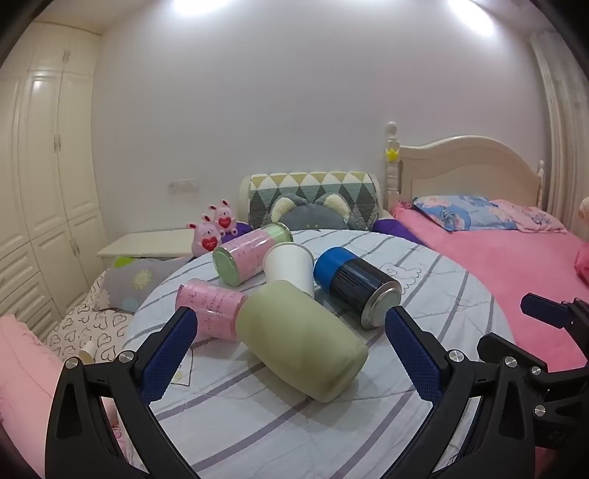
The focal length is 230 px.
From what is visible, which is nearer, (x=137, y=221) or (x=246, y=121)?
(x=246, y=121)

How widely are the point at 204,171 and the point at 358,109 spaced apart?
0.985m

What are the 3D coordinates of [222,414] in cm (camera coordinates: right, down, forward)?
(-5.5, 14.3, 14.3)

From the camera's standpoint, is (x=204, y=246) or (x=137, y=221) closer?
(x=204, y=246)

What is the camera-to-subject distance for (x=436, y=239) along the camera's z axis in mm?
803

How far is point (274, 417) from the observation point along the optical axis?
14.3 cm

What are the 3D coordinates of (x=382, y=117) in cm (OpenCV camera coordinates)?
(53.0, -70.8, 107.6)

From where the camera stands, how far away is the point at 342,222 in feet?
3.267

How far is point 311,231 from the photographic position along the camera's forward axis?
54.3cm

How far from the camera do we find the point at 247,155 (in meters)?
1.236

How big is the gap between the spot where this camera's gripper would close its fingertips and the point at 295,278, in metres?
0.128

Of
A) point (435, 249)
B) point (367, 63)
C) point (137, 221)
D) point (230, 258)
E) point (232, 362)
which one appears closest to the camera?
point (232, 362)

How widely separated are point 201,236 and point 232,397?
2.108 ft

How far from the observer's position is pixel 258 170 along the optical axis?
126.8 cm

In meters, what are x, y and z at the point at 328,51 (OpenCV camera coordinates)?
(0.224, -1.083, 0.939)

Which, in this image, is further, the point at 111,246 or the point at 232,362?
the point at 111,246

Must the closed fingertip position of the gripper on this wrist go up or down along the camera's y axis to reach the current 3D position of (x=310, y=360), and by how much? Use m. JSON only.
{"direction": "down", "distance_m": 0.050}

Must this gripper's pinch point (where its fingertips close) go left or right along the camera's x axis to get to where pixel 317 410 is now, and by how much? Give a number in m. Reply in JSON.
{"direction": "right", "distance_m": 0.023}

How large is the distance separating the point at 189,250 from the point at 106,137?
1.251 metres

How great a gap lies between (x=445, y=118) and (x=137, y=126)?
204.2 centimetres

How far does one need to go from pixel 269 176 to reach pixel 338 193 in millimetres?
386

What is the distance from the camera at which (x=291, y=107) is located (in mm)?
1105

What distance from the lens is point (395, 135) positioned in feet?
3.600

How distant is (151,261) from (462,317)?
126.9cm

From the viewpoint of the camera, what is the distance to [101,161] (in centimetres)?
127.2

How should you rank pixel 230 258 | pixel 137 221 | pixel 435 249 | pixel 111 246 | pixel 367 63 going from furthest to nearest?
1. pixel 137 221
2. pixel 111 246
3. pixel 367 63
4. pixel 435 249
5. pixel 230 258

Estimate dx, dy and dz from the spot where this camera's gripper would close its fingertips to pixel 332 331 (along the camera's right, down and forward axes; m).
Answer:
(0.033, 0.033, 0.031)
